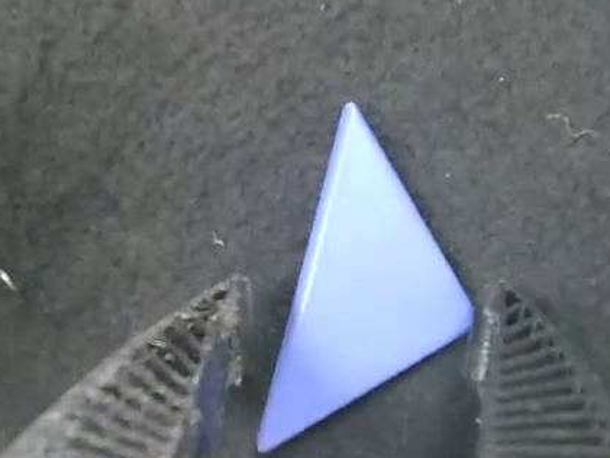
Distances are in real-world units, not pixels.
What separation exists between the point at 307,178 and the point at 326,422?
0.162ft

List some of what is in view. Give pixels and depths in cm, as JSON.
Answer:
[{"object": "triangle", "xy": [370, 248], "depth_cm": 13.1}]

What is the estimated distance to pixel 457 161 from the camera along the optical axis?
0.446 ft

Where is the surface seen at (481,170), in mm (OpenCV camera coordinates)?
(36, -12, 136)

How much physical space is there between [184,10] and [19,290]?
0.066 meters

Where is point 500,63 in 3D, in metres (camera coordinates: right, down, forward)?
(0.040, -0.034, 0.136)

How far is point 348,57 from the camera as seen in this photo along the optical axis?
0.135 metres

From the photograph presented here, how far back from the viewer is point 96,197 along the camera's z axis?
132mm

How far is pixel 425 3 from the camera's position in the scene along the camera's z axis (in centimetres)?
13.5

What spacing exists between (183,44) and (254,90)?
0.68 inches

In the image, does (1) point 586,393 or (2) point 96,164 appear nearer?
(1) point 586,393

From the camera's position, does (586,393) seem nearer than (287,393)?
Yes

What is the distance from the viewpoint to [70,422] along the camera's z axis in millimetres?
90

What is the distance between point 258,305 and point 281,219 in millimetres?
18

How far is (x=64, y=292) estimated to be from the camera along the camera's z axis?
132mm

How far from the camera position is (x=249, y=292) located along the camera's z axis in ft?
0.427

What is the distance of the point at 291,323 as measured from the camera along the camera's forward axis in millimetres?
132
